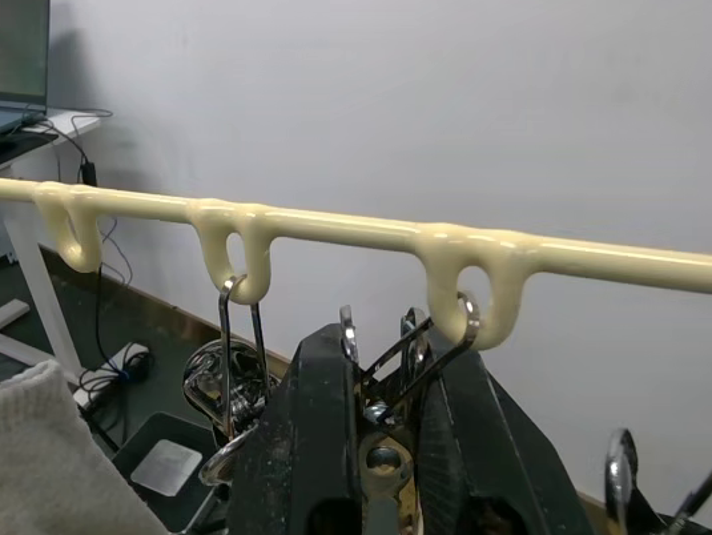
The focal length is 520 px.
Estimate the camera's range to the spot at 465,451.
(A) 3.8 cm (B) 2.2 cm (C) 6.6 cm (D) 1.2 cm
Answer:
(C)
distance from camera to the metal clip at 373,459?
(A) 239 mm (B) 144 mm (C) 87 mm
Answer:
(C)
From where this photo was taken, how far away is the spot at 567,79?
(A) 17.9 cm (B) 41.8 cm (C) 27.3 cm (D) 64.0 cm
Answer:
(D)
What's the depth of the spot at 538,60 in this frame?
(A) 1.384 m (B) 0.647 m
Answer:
(B)
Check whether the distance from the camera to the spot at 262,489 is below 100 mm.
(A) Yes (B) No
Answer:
(A)
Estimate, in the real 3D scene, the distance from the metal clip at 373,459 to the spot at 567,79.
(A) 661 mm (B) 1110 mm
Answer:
(A)
